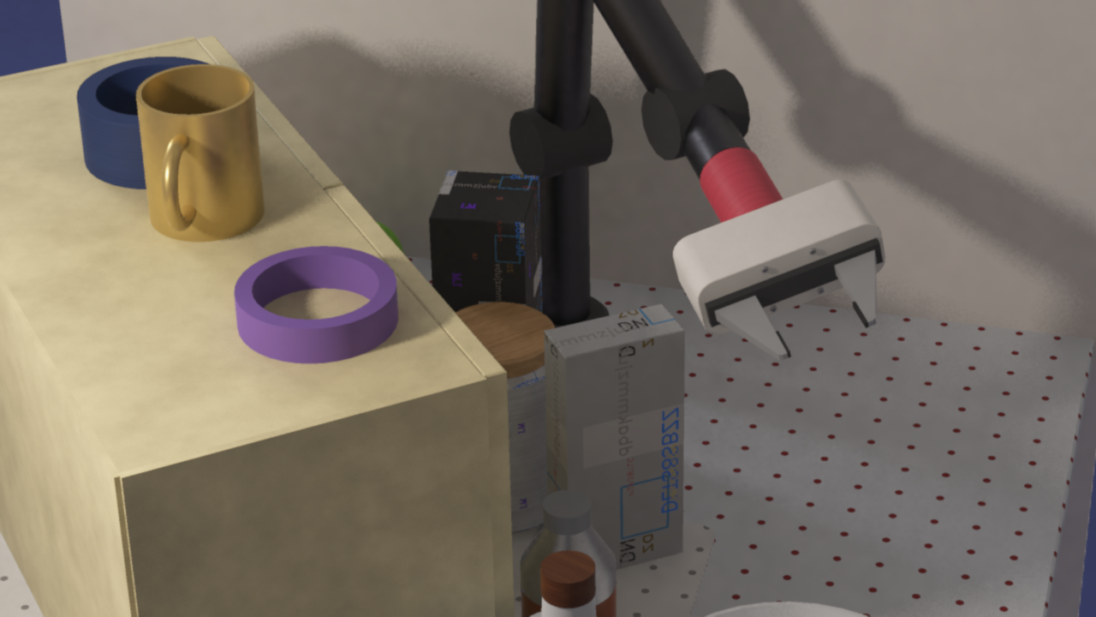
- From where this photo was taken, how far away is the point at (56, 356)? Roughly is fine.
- 1.6m
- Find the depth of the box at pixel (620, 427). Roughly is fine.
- 1.8m
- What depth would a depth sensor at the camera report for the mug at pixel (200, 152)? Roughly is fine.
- 1.7m
